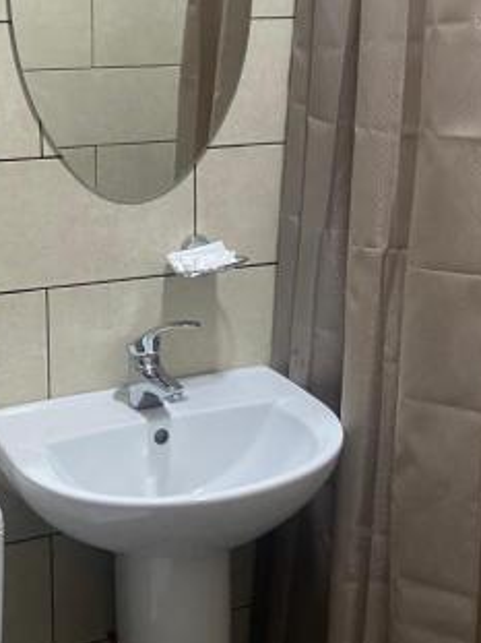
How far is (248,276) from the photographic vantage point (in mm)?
2082

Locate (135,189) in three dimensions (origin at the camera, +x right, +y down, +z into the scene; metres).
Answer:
(-0.17, -0.22, 1.95)

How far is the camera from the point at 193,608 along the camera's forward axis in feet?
6.19

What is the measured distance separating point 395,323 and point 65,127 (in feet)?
1.97

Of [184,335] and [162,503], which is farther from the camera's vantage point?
[184,335]

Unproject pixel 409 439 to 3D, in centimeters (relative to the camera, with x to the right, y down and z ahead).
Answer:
(25, 17, 181)

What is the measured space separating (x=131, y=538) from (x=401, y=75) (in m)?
0.77

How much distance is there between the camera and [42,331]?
192cm

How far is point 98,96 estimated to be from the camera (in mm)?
1887

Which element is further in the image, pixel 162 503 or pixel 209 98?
pixel 209 98

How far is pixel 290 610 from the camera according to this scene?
2130 mm

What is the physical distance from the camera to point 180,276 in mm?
2010

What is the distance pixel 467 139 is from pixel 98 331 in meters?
0.69

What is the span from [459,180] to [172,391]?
1.90 feet

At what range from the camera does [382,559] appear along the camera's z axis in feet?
6.27

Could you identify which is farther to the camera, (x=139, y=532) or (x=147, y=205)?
(x=147, y=205)

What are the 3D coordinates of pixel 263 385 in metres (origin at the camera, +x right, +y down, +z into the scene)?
(0.04, 0.11, 2.05)

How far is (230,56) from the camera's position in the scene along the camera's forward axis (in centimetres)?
197

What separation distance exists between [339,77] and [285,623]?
3.12ft

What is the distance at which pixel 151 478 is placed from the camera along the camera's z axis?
6.38ft

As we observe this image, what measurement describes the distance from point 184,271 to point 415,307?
39 cm
